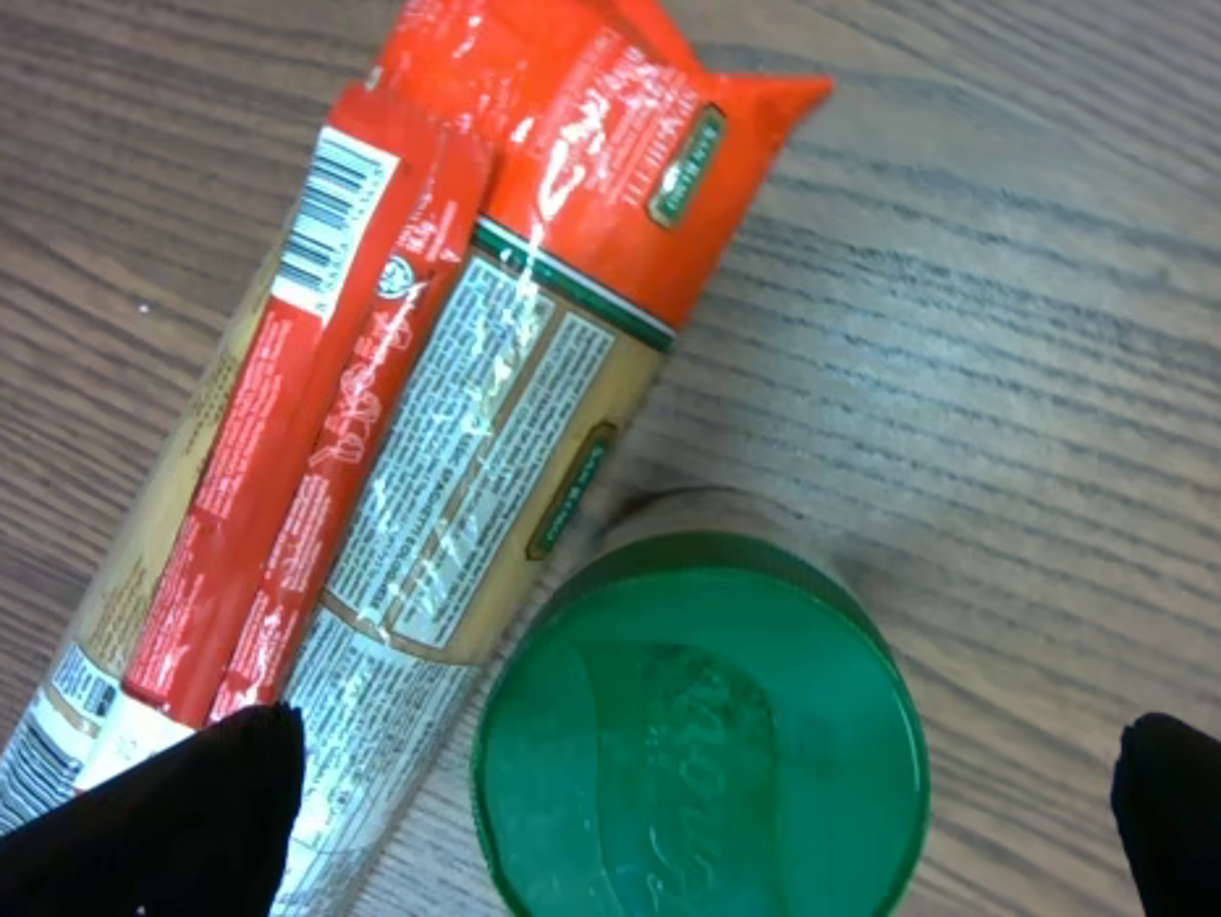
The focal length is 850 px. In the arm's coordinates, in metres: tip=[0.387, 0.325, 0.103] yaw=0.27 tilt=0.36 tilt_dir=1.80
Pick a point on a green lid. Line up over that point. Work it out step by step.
Green lid: pixel (706, 774)
Spot straight below the gripper: (710, 690)
Gap right in the picture ~ -0.001 m
Gap up in the picture ~ -0.012 m
Picture right, in the arm's axes = (cos(yaw), sin(yaw)) = (cos(0.27), sin(0.27)) = (0.964, 0.267)
Picture up, in the arm's axes = (-sin(yaw), cos(yaw)) = (-0.267, 0.964)
Move = gap right * picture right + gap up * picture up = -0.001 * (0.964, 0.267) + (-0.012) * (-0.267, 0.964) = (0.002, -0.012) m
Target = tip + move = (0.387, 0.325) + (0.002, -0.012) = (0.389, 0.313) m
Distance to move = sqrt(0.002**2 + (-0.012)**2) = 0.012 m
Already lined up (within 0.02 m)? 0.012 < 0.02, so yes
